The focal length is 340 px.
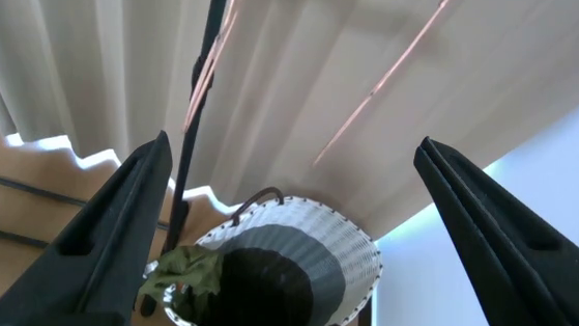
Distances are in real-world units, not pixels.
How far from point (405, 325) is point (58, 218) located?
111.8cm

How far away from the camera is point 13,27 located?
0.776 meters

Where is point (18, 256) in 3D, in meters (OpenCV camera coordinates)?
(-0.783, 0.271, 0.923)

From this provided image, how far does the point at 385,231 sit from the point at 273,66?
0.729m

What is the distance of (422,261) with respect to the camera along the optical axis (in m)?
1.043

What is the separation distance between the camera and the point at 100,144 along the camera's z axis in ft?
3.769

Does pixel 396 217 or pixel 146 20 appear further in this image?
pixel 396 217

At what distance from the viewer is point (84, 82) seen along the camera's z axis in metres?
0.913

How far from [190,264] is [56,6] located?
2.156ft

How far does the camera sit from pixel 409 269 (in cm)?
107.9

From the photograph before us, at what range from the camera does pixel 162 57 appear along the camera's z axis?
0.837 meters

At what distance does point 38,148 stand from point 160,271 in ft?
2.582

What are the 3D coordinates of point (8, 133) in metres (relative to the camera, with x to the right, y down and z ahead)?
(-0.940, -0.099, 1.071)

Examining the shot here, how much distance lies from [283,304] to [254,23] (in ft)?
2.812

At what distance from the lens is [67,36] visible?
2.623 ft

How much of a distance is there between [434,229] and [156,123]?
2.984 feet

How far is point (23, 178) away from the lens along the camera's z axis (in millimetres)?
1025

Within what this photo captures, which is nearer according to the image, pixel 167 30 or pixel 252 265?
pixel 167 30

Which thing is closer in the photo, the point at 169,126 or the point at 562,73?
the point at 562,73

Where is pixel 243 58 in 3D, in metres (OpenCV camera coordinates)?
(-0.114, -0.260, 0.840)

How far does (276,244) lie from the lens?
1.080 m
